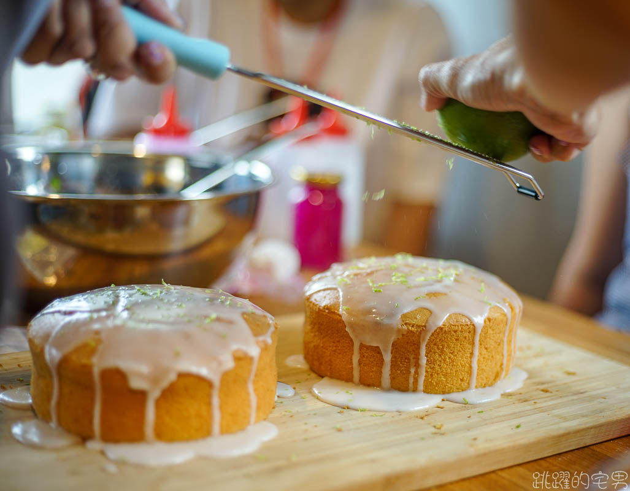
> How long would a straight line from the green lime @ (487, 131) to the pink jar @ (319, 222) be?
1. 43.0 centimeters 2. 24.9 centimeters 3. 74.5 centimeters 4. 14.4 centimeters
1
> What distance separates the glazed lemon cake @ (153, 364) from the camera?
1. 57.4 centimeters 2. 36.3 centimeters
1
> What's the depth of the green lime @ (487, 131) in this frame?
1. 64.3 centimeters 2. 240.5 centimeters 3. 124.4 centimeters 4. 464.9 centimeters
1
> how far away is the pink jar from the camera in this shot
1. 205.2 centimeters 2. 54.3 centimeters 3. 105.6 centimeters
3
